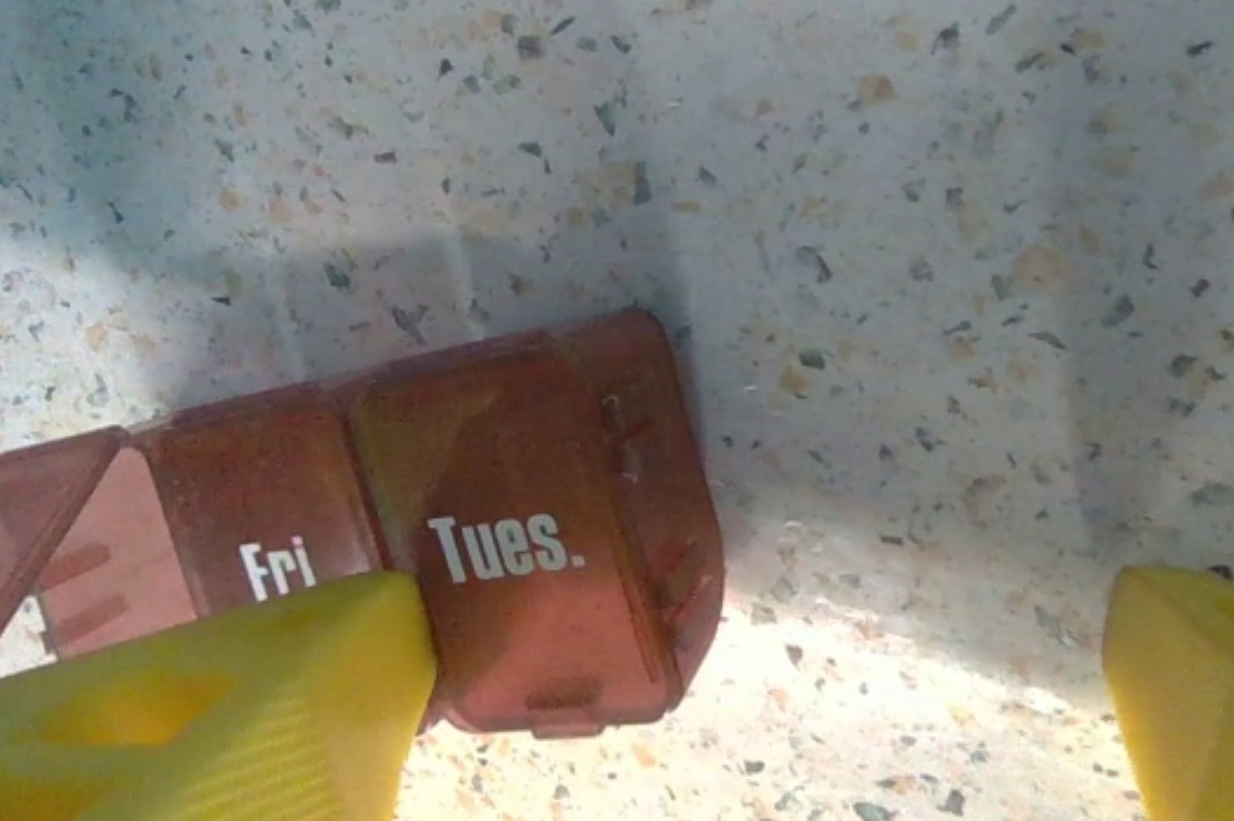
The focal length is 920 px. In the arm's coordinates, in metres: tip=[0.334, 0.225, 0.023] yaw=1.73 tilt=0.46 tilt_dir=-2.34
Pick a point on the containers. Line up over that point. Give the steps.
Containers: at (524, 550)
Where the gripper would land: (794, 565)
Error right in the picture ≈ -0.021 m
Error up in the picture ≈ 0.008 m
Picture right, in the arm's axes = (cos(yaw), sin(yaw)) = (cos(1.73), sin(1.73)) = (-0.159, 0.987)
Picture up, in the arm's axes = (-sin(yaw), cos(yaw)) = (-0.987, -0.159)
Move = error right × picture right + error up × picture up = -0.021 × (-0.159, 0.987) + 0.008 × (-0.987, -0.159) = (-0.005, -0.022) m
Target = tip + move = (0.334, 0.225) + (-0.005, -0.022) = (0.329, 0.203) m
Length of the move = √((-0.005)² + (-0.022)²) = 0.023 m
Lined up before moving (within 0.02 m)? 0.023 ≥ 0.02, so no
